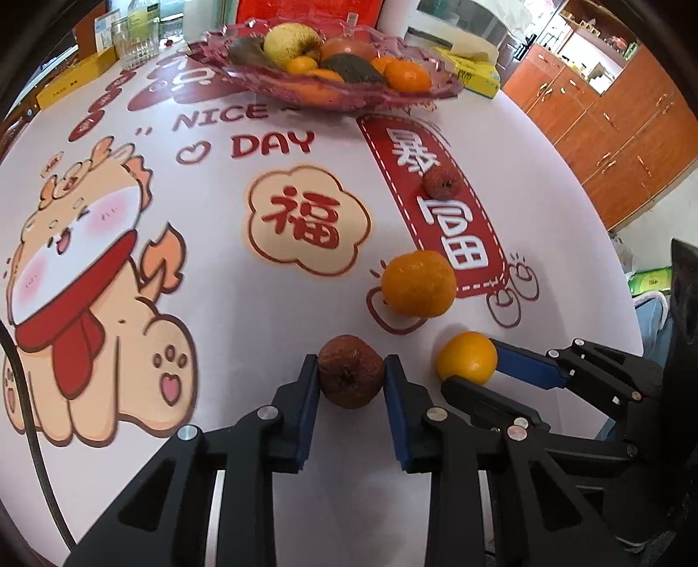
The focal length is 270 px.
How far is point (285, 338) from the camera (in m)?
0.136
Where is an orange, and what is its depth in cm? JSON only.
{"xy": [418, 284], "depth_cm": 12.8}
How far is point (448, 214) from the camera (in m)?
0.200
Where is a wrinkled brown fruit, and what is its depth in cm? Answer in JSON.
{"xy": [350, 367], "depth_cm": 10.6}
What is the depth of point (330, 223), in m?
0.168
